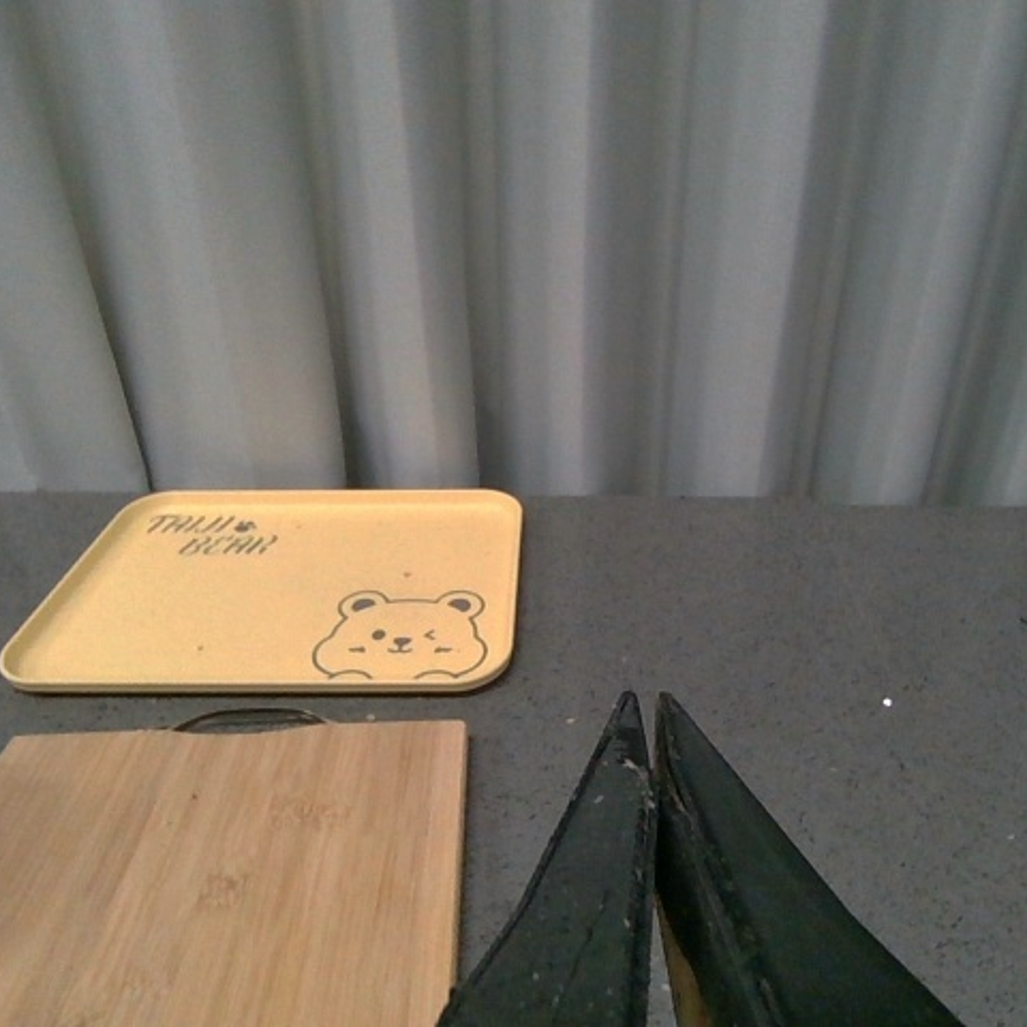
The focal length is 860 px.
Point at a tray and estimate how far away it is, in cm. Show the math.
Location: (360, 589)
Edges: (52, 591), (516, 591)
Size in pixels = 516 - 52 = 464 px
True size: about 31.2 cm
Depth = focal length * true size / size in pixels = 860 * 31.2 / 464 = 57.8 cm
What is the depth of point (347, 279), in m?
0.632
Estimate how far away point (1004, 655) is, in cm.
52.3
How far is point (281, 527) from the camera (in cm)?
66.1
